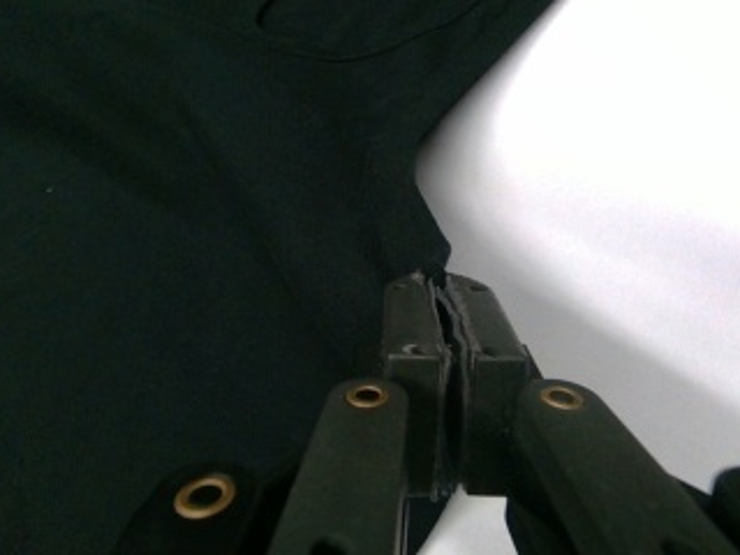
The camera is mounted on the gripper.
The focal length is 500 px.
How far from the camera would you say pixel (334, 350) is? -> 0.17m
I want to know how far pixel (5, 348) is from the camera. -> 0.22m
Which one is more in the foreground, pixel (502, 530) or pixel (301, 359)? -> pixel (502, 530)
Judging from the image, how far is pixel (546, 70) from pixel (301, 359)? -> 0.16m
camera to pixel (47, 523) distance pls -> 0.18m
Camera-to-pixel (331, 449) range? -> 0.06m
